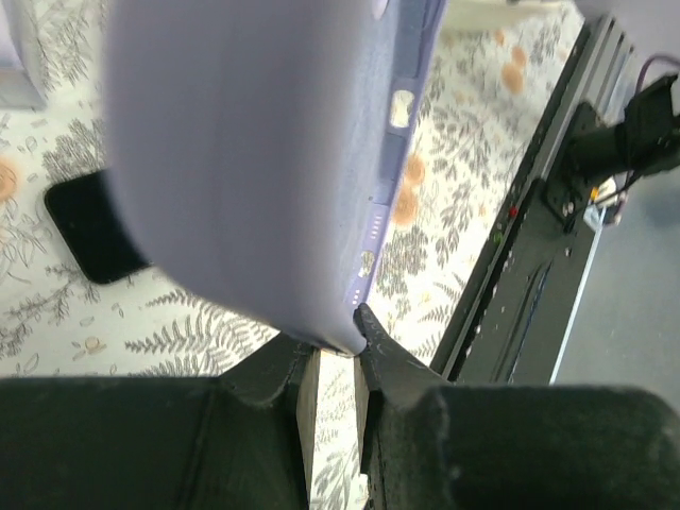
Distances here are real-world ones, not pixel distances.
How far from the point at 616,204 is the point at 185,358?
0.593 meters

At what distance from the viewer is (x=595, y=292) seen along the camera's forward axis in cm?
52.9

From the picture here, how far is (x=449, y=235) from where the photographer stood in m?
0.423

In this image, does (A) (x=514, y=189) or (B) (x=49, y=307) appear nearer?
(B) (x=49, y=307)

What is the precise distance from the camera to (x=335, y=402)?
1.098 feet

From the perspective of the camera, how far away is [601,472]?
30 millimetres

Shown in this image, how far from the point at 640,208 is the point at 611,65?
9.13 inches

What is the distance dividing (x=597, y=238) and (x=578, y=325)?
0.131 m

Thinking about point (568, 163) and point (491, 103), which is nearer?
point (491, 103)

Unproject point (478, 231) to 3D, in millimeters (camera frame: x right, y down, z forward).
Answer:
(148, -30, 445)

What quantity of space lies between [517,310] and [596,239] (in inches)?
7.55

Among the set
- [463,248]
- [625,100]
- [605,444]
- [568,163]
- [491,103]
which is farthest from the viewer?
[625,100]

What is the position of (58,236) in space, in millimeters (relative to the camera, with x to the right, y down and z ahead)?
(-180, -14, 261)

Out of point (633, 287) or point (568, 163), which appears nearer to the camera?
point (568, 163)

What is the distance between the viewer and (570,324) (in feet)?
1.612

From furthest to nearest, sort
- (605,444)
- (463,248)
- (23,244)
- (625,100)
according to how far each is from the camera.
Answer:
(625,100), (463,248), (23,244), (605,444)

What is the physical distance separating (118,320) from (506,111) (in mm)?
471

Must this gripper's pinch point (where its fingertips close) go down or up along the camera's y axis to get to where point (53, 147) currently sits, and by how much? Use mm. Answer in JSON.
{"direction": "up", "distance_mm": 92}

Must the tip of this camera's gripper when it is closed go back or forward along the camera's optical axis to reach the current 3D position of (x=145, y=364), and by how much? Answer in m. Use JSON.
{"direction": "forward", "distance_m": 0.124}

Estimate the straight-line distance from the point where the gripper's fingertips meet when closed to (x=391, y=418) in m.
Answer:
0.106

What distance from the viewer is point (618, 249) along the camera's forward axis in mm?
574

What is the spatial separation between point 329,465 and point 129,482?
1.083 ft

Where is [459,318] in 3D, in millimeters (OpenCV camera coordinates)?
(118, 59, 414)

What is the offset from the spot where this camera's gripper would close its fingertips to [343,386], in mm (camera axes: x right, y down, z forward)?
(4, 85, 191)

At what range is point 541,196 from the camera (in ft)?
1.650

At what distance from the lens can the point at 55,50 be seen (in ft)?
0.905

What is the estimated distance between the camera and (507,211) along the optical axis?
476mm
